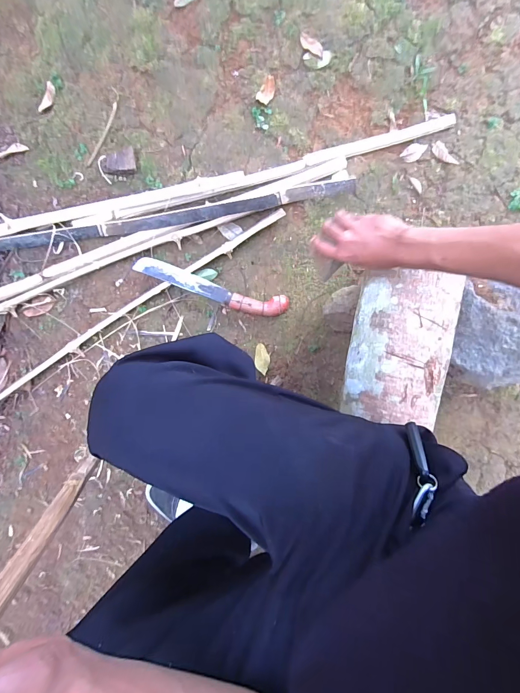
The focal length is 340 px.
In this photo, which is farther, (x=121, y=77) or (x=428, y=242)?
(x=121, y=77)

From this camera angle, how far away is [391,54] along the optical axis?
2.539 feet

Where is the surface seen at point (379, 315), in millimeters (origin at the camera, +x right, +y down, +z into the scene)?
(195, -50, 551)

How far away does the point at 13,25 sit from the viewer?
30.12 inches

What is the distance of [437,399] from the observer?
54.4cm

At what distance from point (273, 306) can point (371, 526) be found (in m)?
0.503

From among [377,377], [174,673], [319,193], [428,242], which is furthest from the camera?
[319,193]

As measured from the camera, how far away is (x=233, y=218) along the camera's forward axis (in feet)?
2.535

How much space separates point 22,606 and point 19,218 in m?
0.919

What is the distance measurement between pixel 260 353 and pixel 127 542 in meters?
0.544

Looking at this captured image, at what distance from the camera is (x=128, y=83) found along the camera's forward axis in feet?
2.541

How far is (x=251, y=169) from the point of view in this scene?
796mm

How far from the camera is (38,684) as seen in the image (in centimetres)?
24.9

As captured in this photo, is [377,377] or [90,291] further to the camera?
[90,291]

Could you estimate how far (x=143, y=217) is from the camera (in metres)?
0.771

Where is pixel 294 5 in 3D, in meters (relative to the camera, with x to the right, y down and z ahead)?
(0.078, -0.774, 0.765)

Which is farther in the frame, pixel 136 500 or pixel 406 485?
pixel 136 500

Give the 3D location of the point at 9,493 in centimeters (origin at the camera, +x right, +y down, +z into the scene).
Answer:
(-61.3, 35.9, 82.4)

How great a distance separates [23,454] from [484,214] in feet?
4.006

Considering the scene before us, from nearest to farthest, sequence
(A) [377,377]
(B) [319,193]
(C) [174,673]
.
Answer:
1. (C) [174,673]
2. (A) [377,377]
3. (B) [319,193]

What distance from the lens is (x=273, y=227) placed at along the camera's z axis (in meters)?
0.791

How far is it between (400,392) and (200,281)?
47.6 cm

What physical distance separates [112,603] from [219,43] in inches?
43.55
